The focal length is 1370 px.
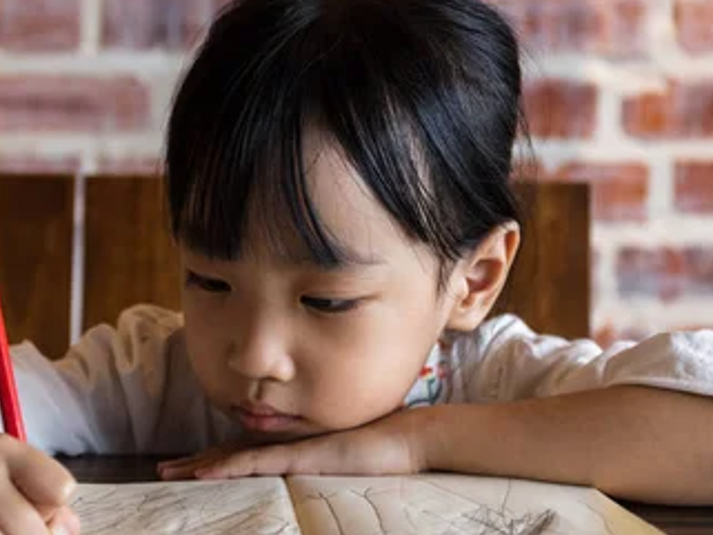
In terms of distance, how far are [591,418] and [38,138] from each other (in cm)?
81

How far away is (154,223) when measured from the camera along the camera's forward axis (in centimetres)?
112

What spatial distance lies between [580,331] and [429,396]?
192 millimetres

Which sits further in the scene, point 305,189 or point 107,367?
point 107,367

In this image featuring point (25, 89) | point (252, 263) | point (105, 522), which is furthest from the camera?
point (25, 89)

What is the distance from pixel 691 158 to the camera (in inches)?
58.1

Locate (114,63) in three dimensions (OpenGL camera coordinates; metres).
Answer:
(-0.25, 0.21, -1.41)

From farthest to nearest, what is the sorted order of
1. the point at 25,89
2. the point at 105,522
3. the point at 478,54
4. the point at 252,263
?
the point at 25,89
the point at 478,54
the point at 252,263
the point at 105,522

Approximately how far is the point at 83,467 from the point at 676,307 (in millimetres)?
840

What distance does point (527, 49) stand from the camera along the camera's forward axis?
1.42 m

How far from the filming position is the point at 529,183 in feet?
3.67

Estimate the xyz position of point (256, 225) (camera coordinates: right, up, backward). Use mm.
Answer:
(-57, 24, -786)

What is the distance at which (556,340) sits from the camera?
1.02 meters

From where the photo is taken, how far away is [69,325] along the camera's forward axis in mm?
1120

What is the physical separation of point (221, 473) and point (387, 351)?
0.43 feet

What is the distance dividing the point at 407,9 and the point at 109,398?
1.17ft

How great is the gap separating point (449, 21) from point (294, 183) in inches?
7.7

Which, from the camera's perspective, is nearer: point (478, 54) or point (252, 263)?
point (252, 263)

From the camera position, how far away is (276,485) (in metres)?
0.73

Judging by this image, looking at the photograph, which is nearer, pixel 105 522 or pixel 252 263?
pixel 105 522

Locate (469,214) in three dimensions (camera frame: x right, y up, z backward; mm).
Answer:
(73, 35, -896)

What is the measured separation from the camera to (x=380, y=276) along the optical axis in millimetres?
811

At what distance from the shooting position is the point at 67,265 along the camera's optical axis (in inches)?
44.0
